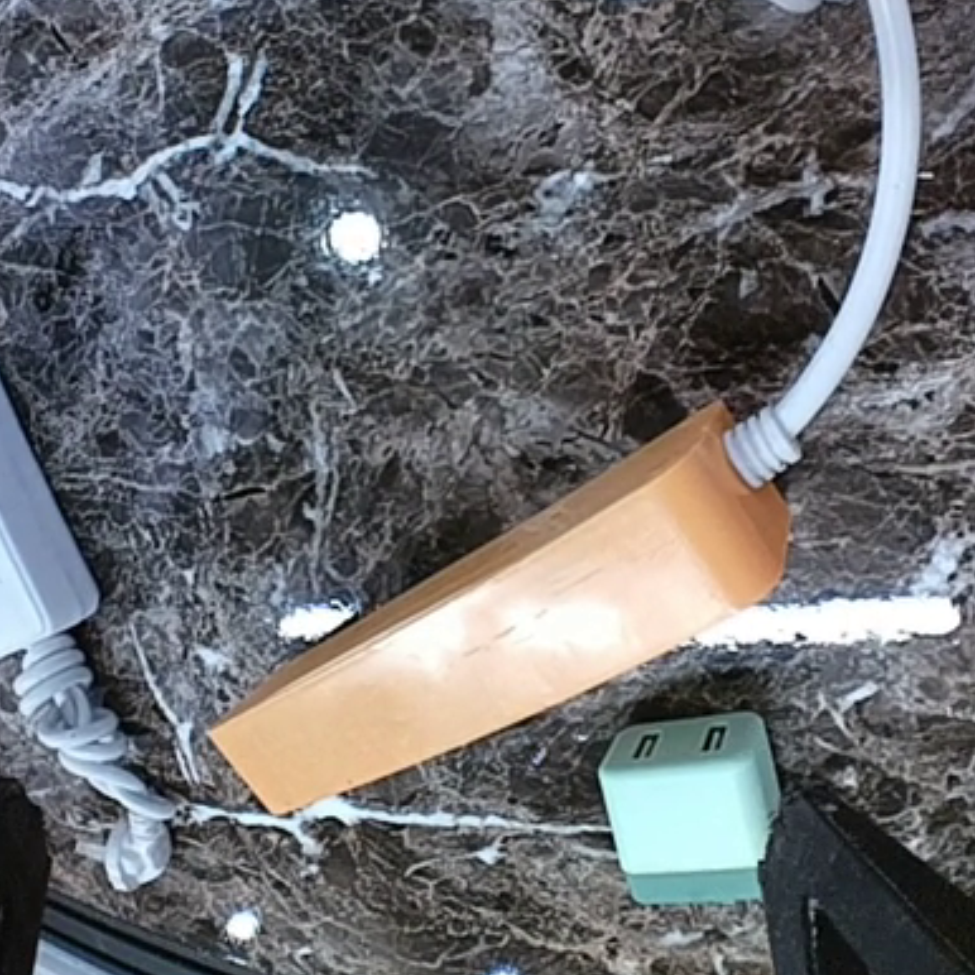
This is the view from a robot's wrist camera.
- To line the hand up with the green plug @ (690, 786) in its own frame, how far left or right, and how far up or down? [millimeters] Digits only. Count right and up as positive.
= 67, -73
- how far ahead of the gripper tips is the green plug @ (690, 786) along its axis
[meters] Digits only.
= 0.065
